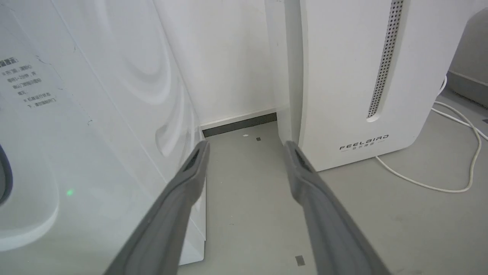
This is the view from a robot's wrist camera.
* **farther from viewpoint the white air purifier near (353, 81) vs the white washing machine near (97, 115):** The white air purifier
